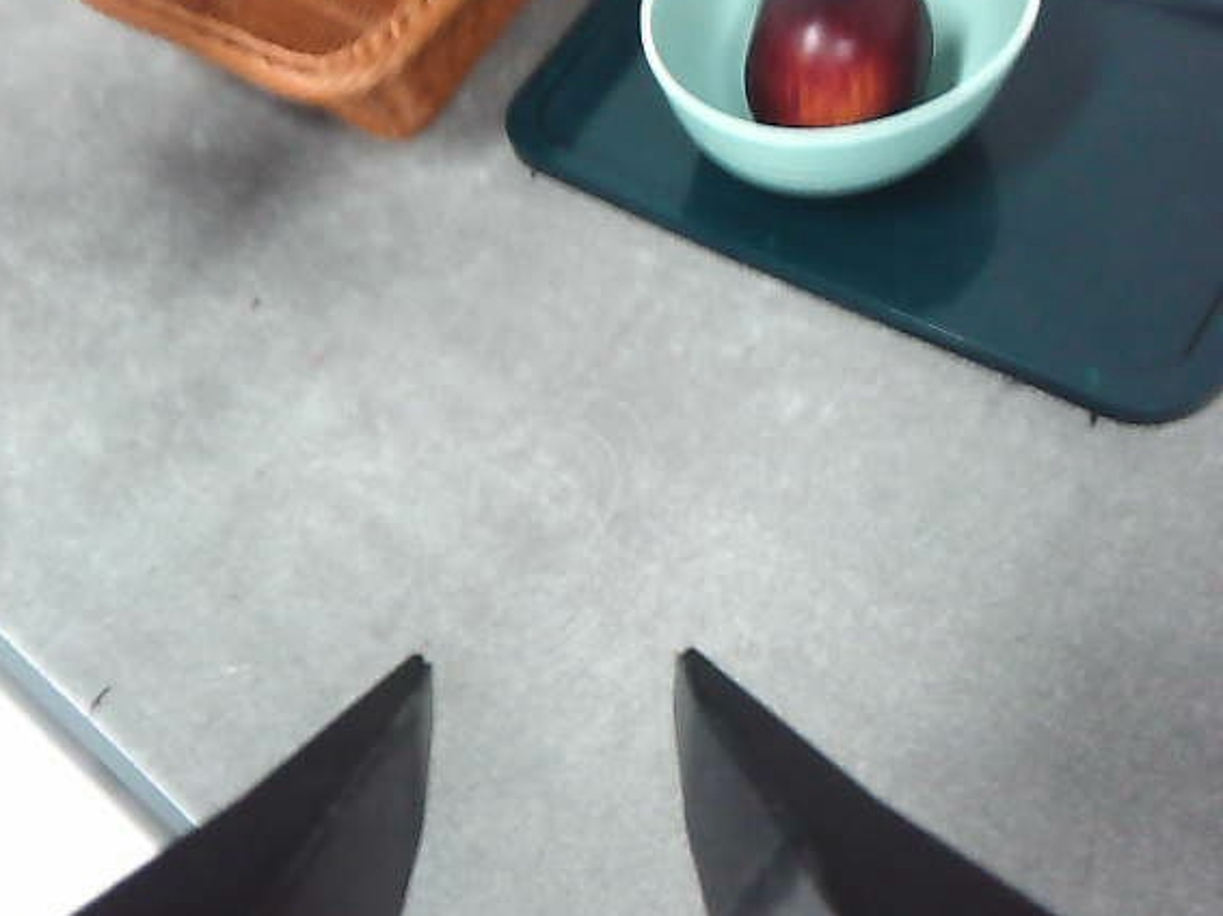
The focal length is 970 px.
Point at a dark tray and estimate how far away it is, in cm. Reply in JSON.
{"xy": [1051, 260], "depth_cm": 30.8}
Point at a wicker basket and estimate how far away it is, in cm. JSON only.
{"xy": [327, 1], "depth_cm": 44.5}
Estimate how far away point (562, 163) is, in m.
0.37
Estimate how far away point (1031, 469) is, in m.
0.29
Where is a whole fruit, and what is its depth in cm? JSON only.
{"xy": [835, 37], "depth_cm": 30.1}
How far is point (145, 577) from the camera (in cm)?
35.0
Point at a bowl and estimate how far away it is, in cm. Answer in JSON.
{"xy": [705, 65], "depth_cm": 34.3}
